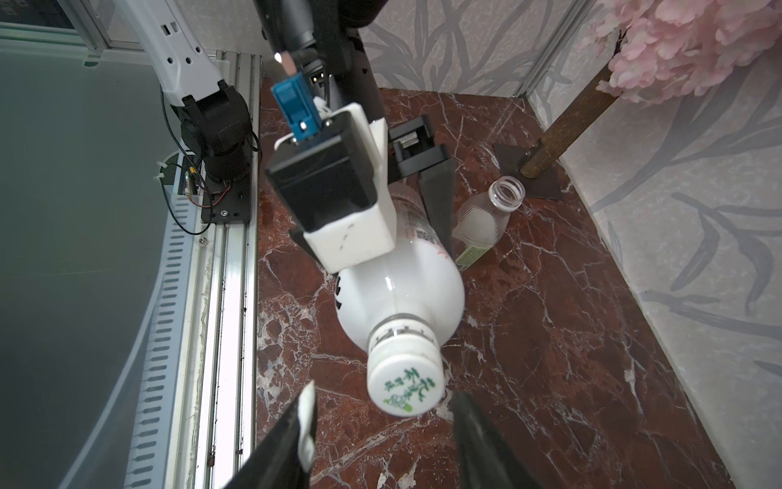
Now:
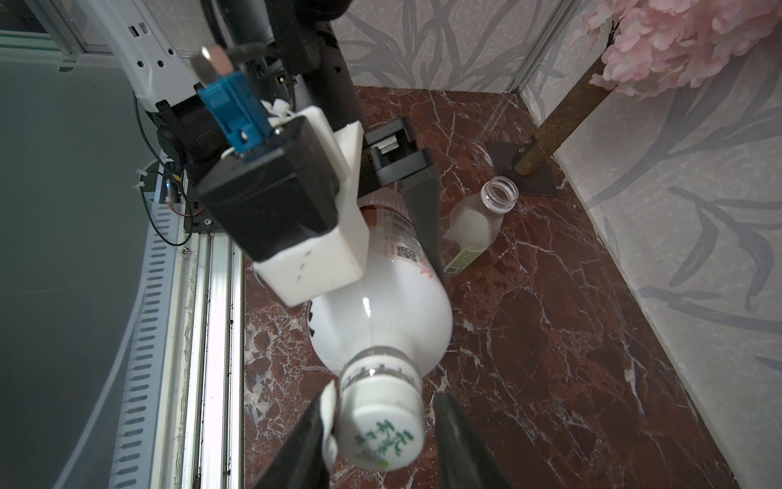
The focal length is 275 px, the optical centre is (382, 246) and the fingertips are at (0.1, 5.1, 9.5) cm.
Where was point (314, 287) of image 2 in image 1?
[353, 256]
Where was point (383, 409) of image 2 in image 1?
[410, 359]
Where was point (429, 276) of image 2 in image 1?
[445, 256]
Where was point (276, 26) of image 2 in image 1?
[320, 33]
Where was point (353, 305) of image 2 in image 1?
[378, 280]
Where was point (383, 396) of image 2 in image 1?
[410, 349]
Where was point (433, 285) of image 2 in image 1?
[448, 264]
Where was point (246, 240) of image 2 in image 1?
[301, 212]
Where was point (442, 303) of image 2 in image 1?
[456, 281]
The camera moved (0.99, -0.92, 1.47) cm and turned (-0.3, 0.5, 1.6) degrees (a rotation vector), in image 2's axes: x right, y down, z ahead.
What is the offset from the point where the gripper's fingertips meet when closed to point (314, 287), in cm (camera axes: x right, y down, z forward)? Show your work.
In image 1: (353, 256)
Lens distortion: small
With the camera's turn undone = (353, 256) rotated by (0.3, -0.5, -1.6) degrees = (351, 255)
Parallax in x = 351 - 314 = 37 px
Pixels from centre = 351 - 382 = -31 px
Depth = (focal length * move right - pixels from centre * move ahead) / parallax = (275 * 0.99 - (-31) * 1.47) / 37 = (272.25 - (-45.57)) / 37 = 317.82 / 37 = 8.6 cm
Right of the camera = (x - centre x) * depth / focal length = (314 - 382) * 8.6 / 275 = -2.1 cm
Down from the camera = (y - centre y) * depth / focal length = (287 - 246) * 8.6 / 275 = 1.3 cm
Offset = (right, down, depth) - fingertips = (-2.1, 1.3, 8.6) - (0.1, 5.1, 9.5) = (-2.2, -3.8, -0.9) cm
Is that point where the fingertips would close? no
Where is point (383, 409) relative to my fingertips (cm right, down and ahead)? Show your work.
In image 1: (410, 359)
Lens distortion: small
With the camera's turn undone = (410, 359) rotated by (0.3, -0.5, -1.6) degrees = (411, 356)
Parallax in y = 356 - 409 = -53 px
Pixels from centre = 356 - 246 = 110 px
Depth = (focal length * move down - pixels from centre * move ahead) / parallax = (275 * (-0.92) - 110 * 1.47) / (-53) = (-253 - 161.7) / (-53) = -414.7 / (-53) = 7.8 cm
Right of the camera: about 0.0 cm
Down from the camera: about 4.3 cm
Offset = (right, down, depth) - fingertips = (0.0, 4.3, 7.8) - (0.1, 5.1, 9.5) = (-0.1, -0.8, -1.7) cm
Is that point where the fingertips would close? maybe
